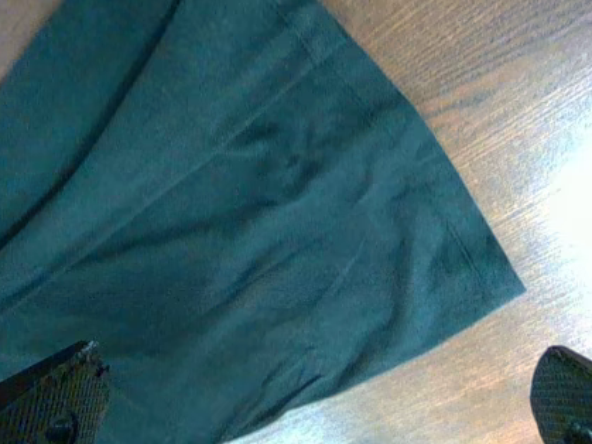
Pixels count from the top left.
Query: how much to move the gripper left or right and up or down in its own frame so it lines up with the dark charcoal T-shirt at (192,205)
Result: left 9.4 centimeters, then down 7.2 centimeters
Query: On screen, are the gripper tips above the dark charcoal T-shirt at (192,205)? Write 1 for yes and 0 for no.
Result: 0
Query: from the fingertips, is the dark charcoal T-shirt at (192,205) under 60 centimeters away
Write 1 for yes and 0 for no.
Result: 1
